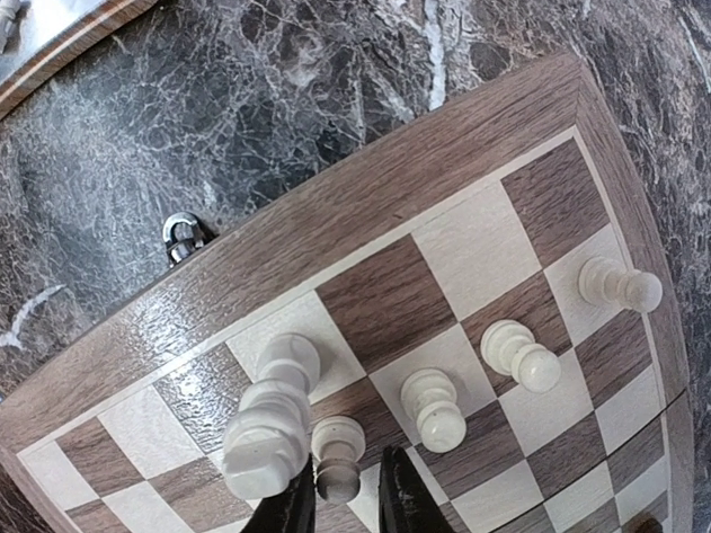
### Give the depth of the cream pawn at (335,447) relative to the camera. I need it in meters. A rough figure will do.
0.10 m

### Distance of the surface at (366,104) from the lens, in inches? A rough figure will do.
5 in

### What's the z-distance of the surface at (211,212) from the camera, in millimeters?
126 mm

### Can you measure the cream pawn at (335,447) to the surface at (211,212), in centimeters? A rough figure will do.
9 cm

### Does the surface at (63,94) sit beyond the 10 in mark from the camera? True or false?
false

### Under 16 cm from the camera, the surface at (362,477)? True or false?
true

